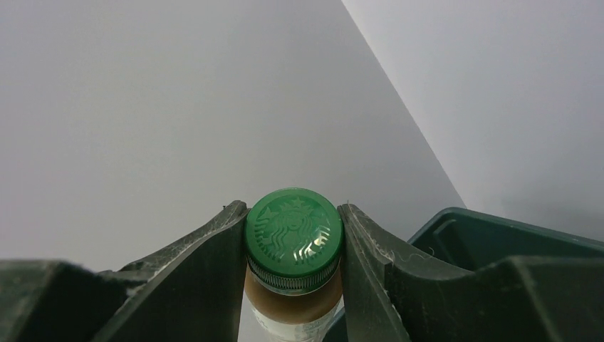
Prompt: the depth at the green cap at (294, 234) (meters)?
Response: roughly 0.118 meters

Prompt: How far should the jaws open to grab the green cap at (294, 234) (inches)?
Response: roughly 1.4 inches

